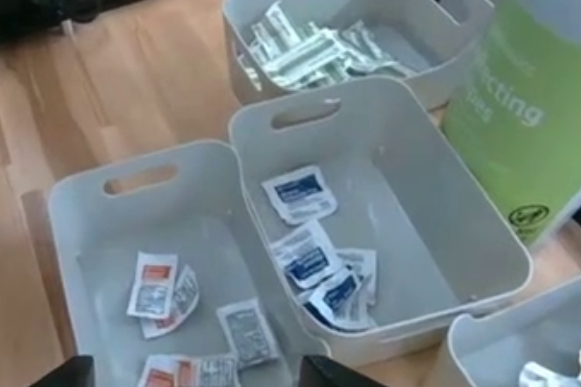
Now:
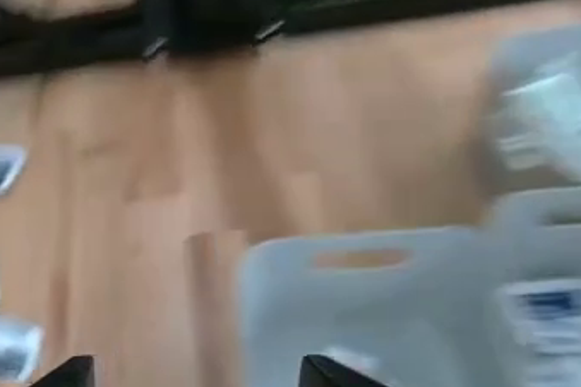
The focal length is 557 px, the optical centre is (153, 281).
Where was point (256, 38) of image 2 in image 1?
[53, 21]
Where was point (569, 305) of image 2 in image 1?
[309, 187]
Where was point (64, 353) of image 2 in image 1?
out of view
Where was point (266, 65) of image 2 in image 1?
[64, 43]
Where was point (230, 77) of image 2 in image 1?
[38, 57]
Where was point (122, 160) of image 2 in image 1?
out of view
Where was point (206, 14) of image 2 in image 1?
[6, 4]
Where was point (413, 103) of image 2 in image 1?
[189, 54]
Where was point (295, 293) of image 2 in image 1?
[105, 216]
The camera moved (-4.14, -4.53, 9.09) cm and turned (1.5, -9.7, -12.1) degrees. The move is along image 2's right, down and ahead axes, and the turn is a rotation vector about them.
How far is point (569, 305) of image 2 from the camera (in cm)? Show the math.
Same point in image 1: (309, 187)
Lens distortion: too large to triangulate
Depth by eye: about 34.2 cm
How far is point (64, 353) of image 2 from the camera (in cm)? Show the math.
Same point in image 1: out of view, so can't triangulate
Depth by eye: about 37.9 cm
